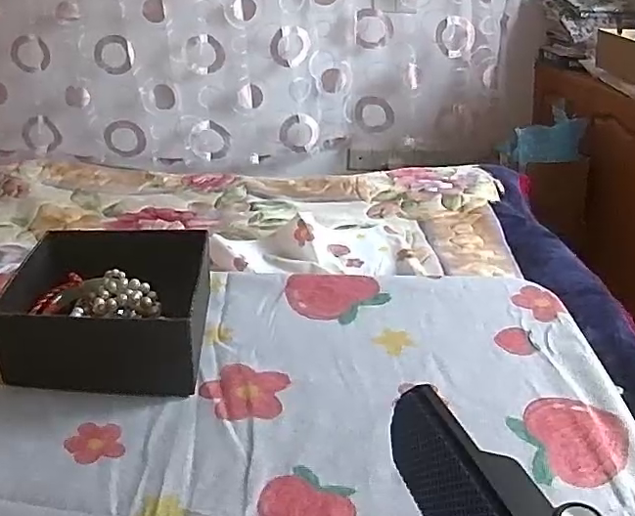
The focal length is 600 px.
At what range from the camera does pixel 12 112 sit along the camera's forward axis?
6.708 feet

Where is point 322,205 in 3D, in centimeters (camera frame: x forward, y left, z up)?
(136.7, -1.2, 11.7)

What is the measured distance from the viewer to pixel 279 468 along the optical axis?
1.018 feet

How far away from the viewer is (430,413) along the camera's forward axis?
0.101m

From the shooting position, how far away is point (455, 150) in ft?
7.420

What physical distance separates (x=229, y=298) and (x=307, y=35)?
1.786m

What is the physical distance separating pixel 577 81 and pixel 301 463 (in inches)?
76.63

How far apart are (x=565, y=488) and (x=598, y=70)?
1.826 metres

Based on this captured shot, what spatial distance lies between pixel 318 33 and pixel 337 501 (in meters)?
1.990

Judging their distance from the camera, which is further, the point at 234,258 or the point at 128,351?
the point at 234,258

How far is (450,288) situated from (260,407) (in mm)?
209

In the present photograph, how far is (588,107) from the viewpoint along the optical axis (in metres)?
1.837

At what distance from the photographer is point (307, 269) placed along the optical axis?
3.529 feet

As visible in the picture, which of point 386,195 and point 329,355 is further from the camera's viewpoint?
point 386,195

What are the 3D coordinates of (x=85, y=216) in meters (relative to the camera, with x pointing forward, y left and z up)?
(1.255, 0.507, 0.091)

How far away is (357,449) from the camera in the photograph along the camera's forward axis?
327mm

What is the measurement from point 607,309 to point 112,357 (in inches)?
35.69

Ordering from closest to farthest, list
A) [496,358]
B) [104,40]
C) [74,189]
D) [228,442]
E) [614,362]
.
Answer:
[228,442], [496,358], [614,362], [74,189], [104,40]

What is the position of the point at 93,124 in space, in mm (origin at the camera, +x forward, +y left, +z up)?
(2105, 826, 503)

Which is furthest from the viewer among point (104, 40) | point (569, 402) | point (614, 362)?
point (104, 40)

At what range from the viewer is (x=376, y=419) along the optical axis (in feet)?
1.147

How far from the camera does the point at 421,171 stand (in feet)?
4.985

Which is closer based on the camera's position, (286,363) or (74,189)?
(286,363)
